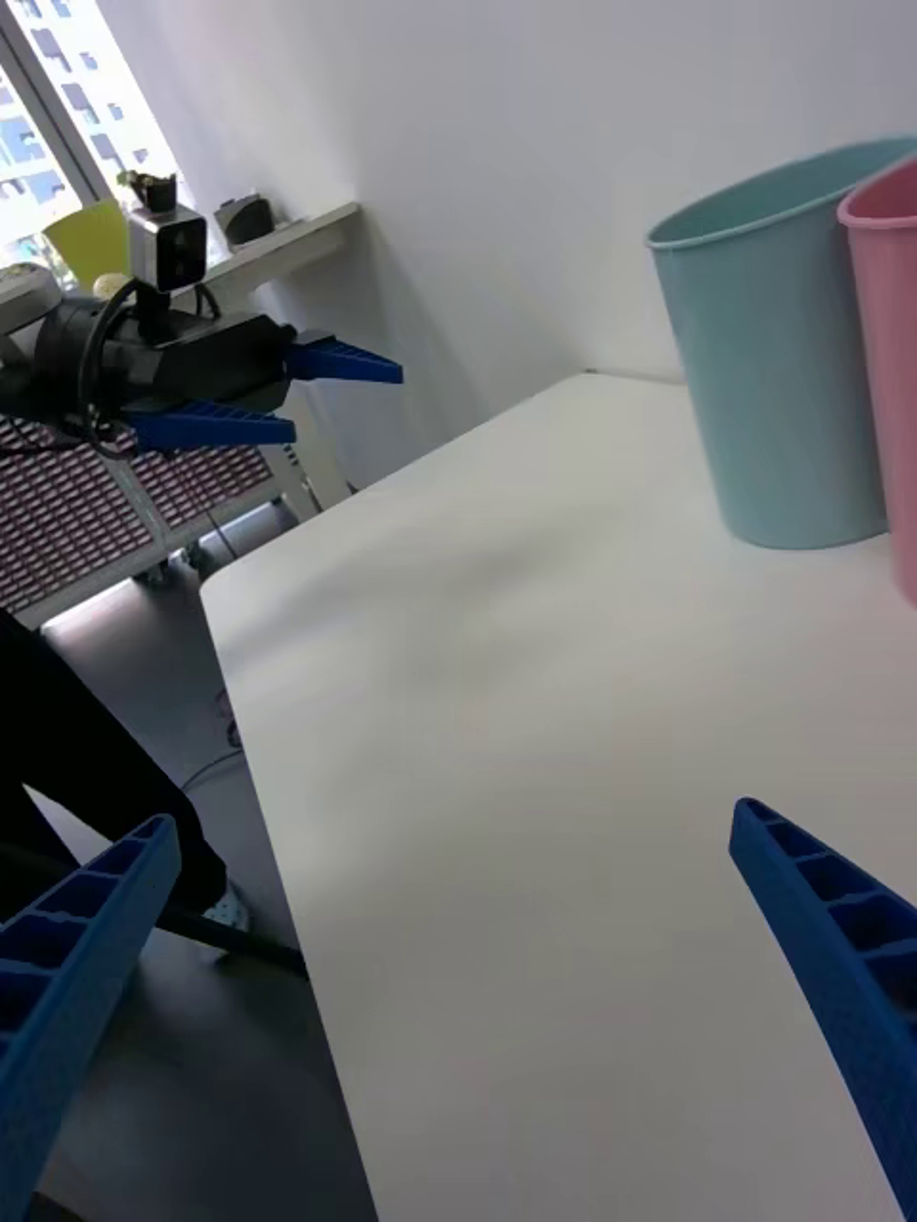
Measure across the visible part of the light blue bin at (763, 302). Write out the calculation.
True size ≈ 25.7 cm
Edge pixels: (754, 541), (784, 166)
Size in the image = √((784 - 754)² + (541 - 166)²) = 376 px
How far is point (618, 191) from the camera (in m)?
0.81
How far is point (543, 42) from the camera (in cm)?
79.3
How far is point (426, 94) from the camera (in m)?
1.04
